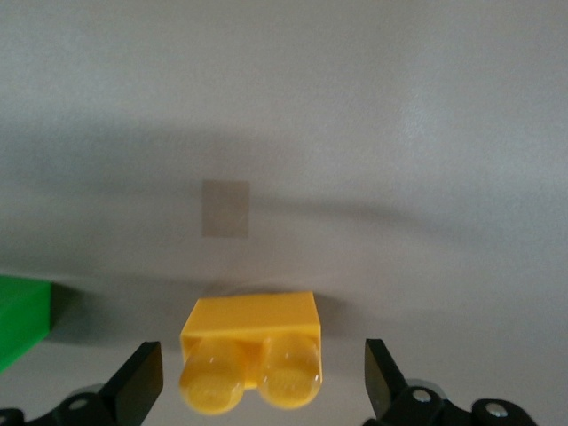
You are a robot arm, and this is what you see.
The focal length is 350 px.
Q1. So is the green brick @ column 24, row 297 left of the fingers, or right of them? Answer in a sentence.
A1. Compared with the jaws, the green brick @ column 24, row 297 is off to the left.

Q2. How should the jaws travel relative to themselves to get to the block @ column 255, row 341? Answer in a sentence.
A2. To bring the fingertips to the block @ column 255, row 341, the gripper must move 0.004 m left, 0.007 m up and 0.009 m back.

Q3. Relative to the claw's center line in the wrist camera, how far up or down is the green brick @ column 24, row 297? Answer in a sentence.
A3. In the gripper's frame, the green brick @ column 24, row 297 sits relative to its pointing line, up or down, at 0.023 m up.

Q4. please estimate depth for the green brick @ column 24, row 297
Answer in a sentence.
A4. The depth of the green brick @ column 24, row 297 is 0.164 m.

